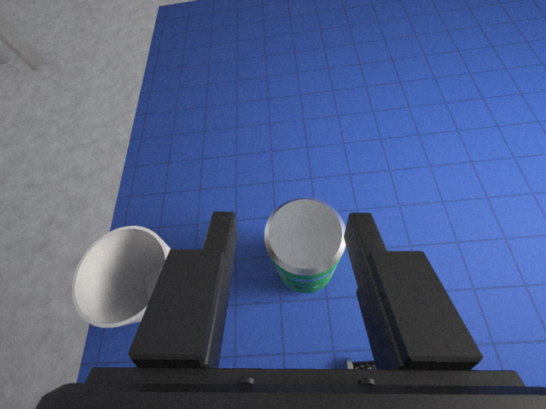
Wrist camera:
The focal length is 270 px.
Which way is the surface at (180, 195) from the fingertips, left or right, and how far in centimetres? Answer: 14.3 cm to the left
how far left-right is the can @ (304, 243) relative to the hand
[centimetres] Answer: 1.5 cm to the right
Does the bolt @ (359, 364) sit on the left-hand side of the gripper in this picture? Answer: no
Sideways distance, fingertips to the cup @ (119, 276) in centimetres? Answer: 17.5 cm to the left
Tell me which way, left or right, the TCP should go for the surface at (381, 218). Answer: right
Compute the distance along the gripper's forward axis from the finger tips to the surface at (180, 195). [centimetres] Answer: 20.0 cm
